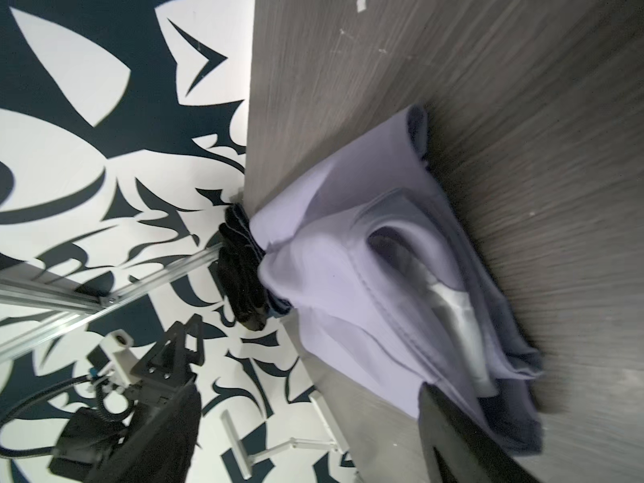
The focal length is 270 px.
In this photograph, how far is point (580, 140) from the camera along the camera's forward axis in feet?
0.299

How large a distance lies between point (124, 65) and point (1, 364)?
0.791m

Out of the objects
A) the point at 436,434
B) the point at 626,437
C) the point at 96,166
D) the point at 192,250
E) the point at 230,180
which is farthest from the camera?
the point at 192,250

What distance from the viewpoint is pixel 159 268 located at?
73.3 centimetres

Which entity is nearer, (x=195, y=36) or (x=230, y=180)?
(x=195, y=36)

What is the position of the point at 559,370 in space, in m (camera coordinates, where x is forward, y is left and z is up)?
(0.132, -0.113, -0.058)

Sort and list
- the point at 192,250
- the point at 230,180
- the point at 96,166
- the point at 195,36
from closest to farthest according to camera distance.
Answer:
the point at 195,36 → the point at 96,166 → the point at 230,180 → the point at 192,250

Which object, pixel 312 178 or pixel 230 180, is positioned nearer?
pixel 312 178

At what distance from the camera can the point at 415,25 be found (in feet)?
0.395

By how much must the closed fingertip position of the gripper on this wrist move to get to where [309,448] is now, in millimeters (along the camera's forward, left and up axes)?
(670, 34, -500)

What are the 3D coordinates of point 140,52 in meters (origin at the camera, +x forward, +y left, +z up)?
(0.248, 0.169, 0.164)

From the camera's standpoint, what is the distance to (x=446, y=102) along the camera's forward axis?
0.403ft

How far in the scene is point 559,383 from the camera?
13.4 cm

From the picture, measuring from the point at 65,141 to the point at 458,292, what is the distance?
39.4 cm

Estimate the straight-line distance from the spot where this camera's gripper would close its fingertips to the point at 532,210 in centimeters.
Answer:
10.9

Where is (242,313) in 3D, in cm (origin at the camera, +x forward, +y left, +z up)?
(55.1, 16.5, -13.8)

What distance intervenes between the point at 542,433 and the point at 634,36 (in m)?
0.177

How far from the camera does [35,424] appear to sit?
604 millimetres

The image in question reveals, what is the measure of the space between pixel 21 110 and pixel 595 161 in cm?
39.7

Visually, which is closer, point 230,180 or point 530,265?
point 530,265

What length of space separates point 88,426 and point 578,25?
0.554 m

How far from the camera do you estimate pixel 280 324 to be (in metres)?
0.831

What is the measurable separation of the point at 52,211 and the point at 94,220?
6.4cm

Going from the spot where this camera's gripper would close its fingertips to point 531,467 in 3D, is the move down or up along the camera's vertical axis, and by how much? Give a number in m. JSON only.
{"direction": "down", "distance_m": 0.083}

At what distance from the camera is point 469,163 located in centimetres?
12.5

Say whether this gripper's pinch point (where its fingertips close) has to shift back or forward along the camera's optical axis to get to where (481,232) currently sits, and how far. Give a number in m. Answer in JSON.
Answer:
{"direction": "forward", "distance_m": 0.041}

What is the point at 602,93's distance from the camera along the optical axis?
0.083 m
